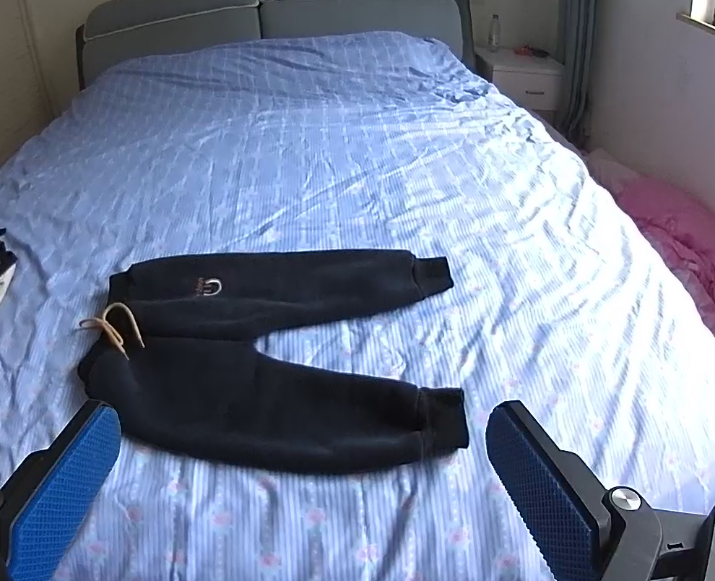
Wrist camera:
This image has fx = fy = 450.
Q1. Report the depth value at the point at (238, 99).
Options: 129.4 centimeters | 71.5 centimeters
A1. 129.4 centimeters

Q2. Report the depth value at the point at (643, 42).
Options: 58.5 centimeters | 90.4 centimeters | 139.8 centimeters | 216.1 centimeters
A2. 139.8 centimeters

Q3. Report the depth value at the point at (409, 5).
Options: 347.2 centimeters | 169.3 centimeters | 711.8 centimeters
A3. 169.3 centimeters

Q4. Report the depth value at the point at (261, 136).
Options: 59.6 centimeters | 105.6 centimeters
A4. 105.6 centimeters

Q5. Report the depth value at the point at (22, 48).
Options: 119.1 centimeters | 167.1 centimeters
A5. 167.1 centimeters

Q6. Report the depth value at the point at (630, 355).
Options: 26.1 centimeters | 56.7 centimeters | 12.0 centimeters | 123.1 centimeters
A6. 56.7 centimeters

